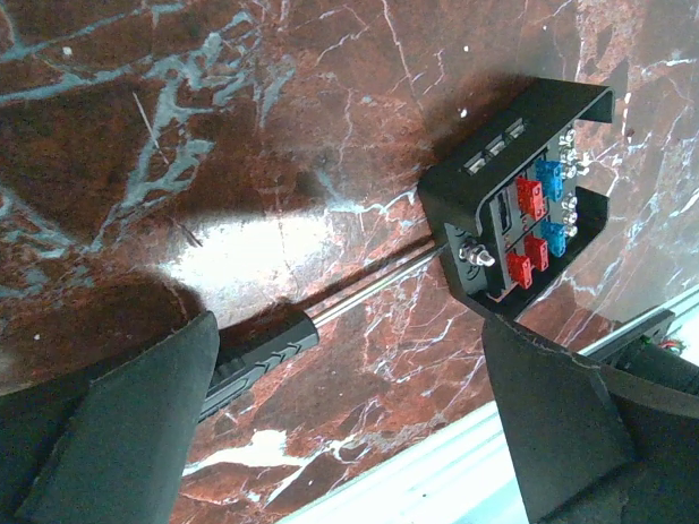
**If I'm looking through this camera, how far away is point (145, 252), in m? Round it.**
0.13 m.

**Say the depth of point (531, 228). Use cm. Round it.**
21 cm.

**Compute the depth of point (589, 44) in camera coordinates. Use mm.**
214 mm.

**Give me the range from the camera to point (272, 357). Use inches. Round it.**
6 in.

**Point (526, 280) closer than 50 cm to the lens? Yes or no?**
Yes.

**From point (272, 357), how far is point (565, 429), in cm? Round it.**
10 cm.

